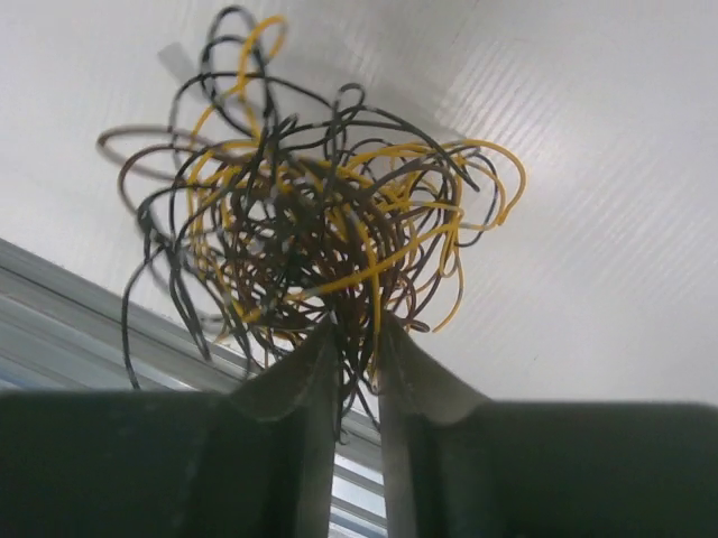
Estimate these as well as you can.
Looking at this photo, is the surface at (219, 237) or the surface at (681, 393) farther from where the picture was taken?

The surface at (681, 393).

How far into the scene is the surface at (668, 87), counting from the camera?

Roughly 185 mm.

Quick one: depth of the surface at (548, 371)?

Roughly 251 mm.

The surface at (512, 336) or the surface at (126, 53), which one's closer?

The surface at (126, 53).

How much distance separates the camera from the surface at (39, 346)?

Roughly 269 mm.

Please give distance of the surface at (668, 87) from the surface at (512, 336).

Roughly 137 mm.

